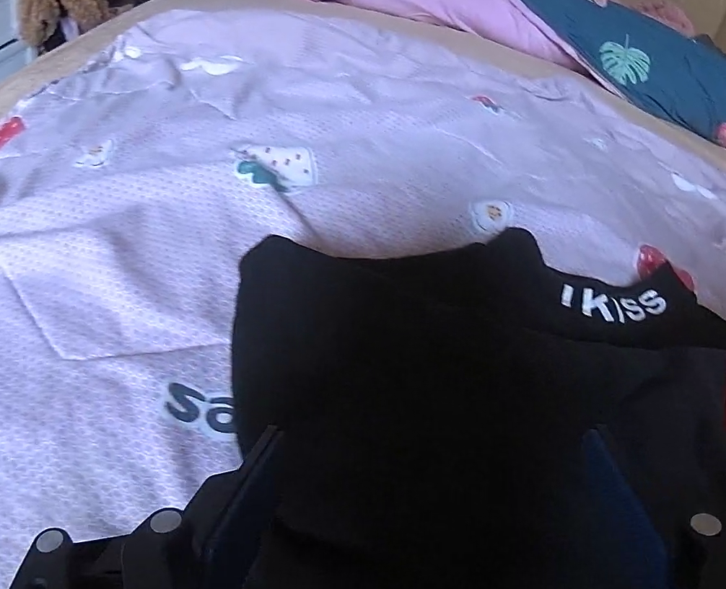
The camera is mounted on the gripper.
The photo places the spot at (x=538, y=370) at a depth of 0.185 meters.
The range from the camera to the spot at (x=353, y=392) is 0.164 meters.
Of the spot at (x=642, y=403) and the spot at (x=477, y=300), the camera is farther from the spot at (x=477, y=300).
